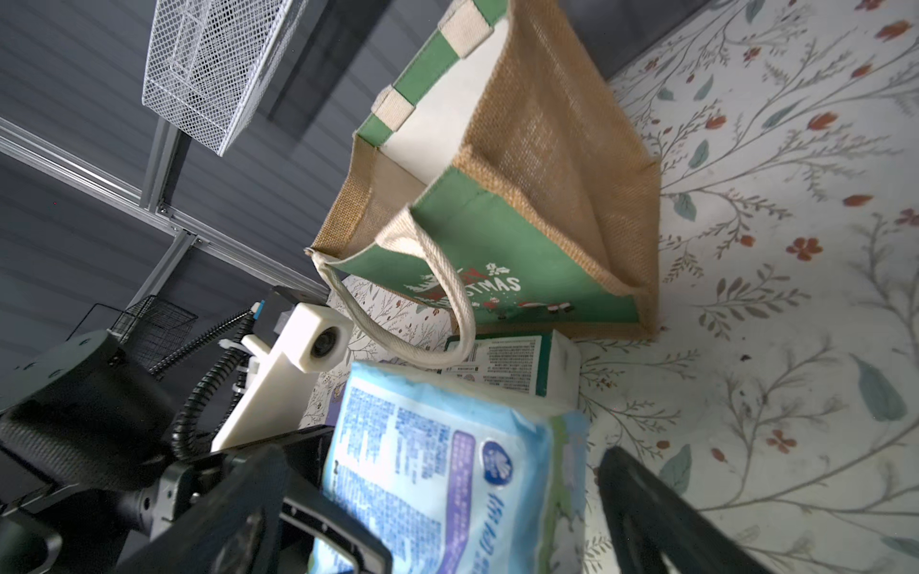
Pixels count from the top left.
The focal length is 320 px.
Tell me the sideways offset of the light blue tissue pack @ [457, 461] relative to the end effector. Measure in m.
right 0.004
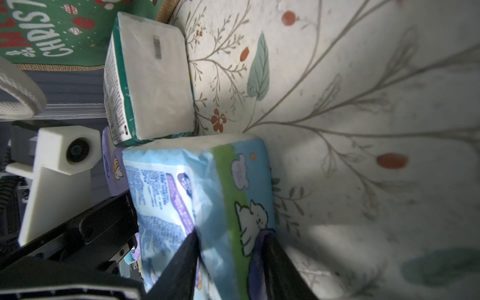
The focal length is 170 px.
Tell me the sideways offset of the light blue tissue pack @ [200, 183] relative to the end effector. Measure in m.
left 0.014
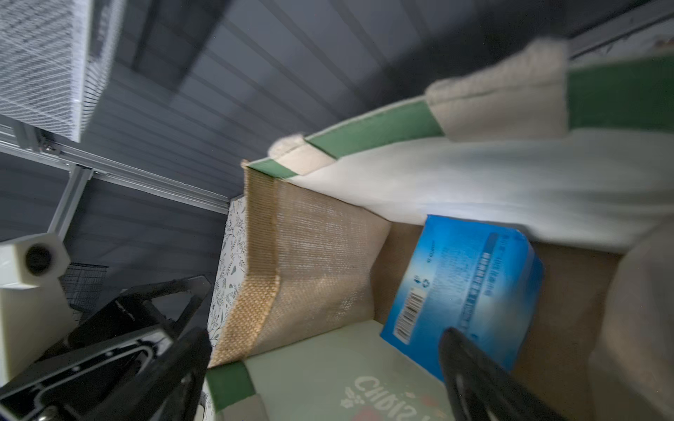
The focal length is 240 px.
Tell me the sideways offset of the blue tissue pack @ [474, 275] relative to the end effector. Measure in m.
right 0.123
